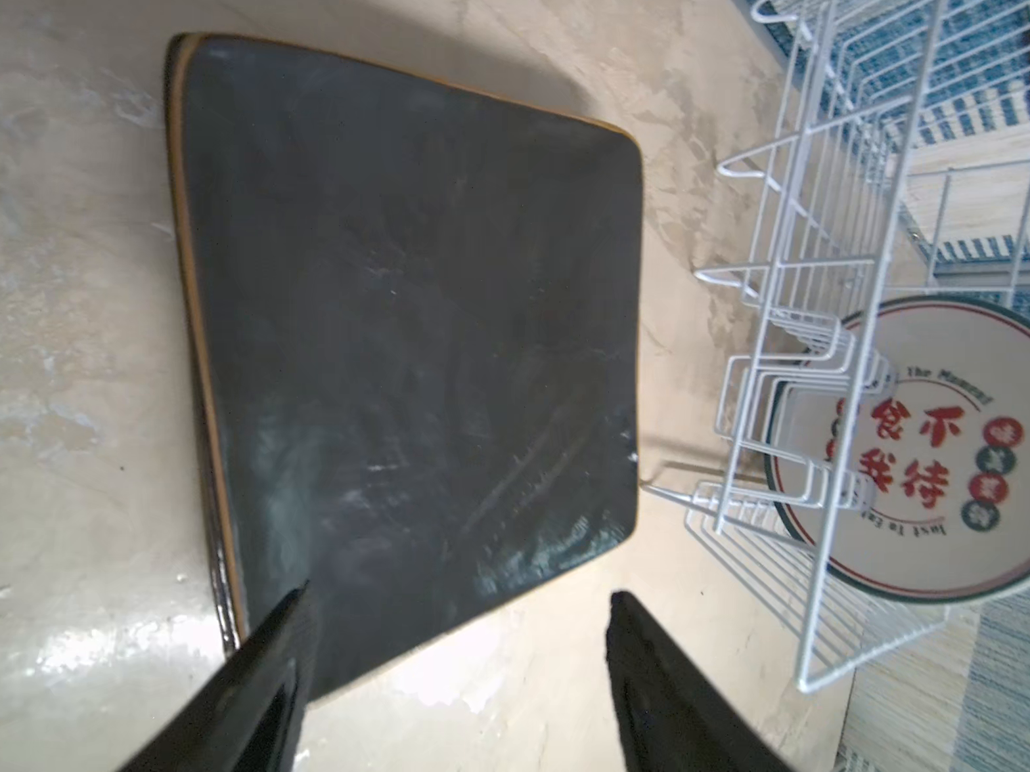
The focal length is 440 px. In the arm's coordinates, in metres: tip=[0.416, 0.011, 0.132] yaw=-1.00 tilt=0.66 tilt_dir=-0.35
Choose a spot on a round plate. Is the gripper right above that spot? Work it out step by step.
Round plate: at (983, 450)
Going straight down, the gripper lands at: (342, 499)
Gap right in the picture ≈ 0.376 m
Gap up in the picture ≈ -0.016 m (as if seen from straight overhead; perspective puts the point's pixel above the landing spot)
Picture right, in the arm's axes = (cos(yaw), sin(yaw)) = (cos(-1.00), sin(-1.00)) = (0.540, -0.841)
Picture up, in the arm's axes = (-sin(yaw), cos(yaw)) = (0.841, 0.540)
Move = gap right × picture right + gap up × picture up = 0.376 × (0.540, -0.841) + (-0.016) × (0.841, 0.540) = (0.190, -0.325) m
Target = tip + move = (0.416, 0.011) + (0.190, -0.325) = (0.606, -0.314) m
Length of the move = √(0.190² + (-0.325)²) = 0.376 m
Lined up (within 0.02 m)? 0.376 ≥ 0.02, so no
